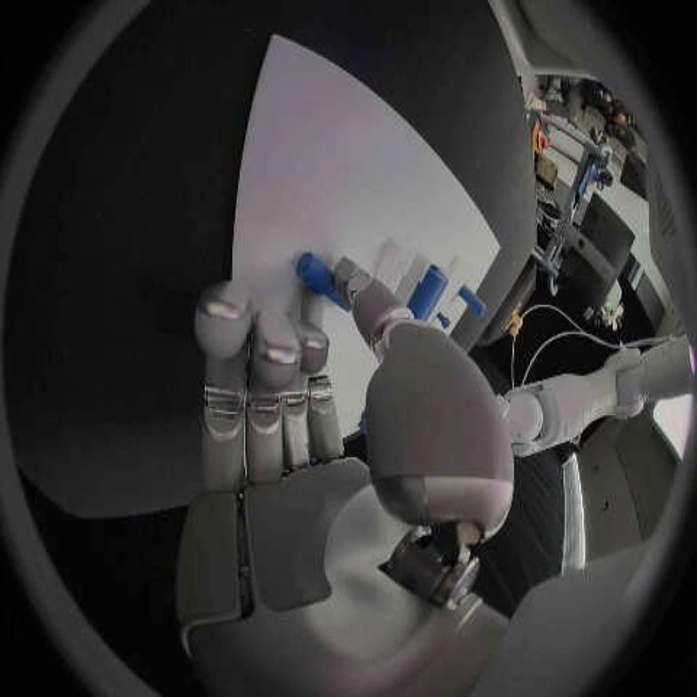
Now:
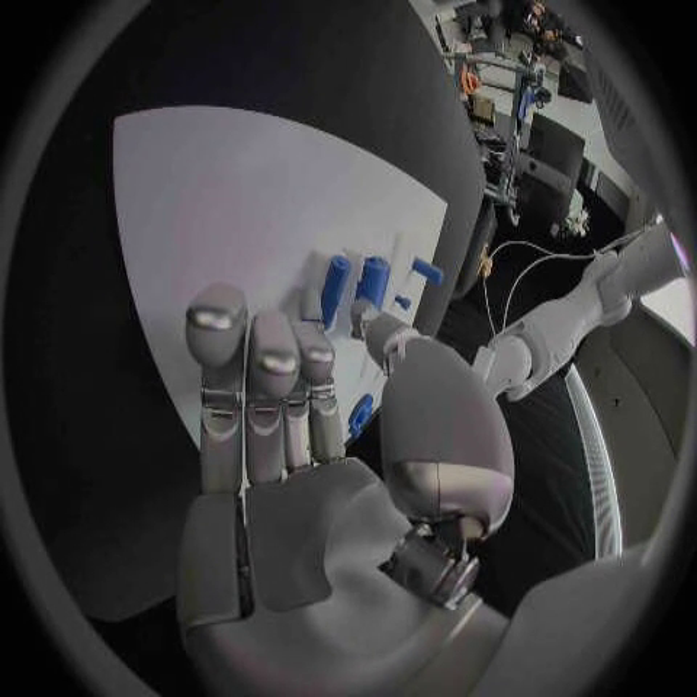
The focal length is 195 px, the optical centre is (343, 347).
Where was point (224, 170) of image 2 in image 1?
[343, 131]
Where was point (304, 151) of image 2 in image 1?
[406, 149]
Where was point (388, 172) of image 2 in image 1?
[462, 196]
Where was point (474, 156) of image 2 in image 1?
[533, 210]
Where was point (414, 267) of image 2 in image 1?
[460, 293]
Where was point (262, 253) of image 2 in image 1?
[350, 218]
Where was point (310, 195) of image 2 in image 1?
[400, 188]
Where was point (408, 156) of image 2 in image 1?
[480, 189]
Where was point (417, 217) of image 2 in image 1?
[474, 247]
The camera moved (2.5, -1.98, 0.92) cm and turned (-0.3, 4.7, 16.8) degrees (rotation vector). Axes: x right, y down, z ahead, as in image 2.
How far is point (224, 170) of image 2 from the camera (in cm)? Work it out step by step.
Same point in image 1: (343, 131)
Lens distortion: too large to triangulate
Depth ~ 7.1 cm
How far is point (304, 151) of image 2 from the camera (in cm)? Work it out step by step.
Same point in image 1: (406, 149)
Lens distortion: too large to triangulate
Depth ~ 9.5 cm
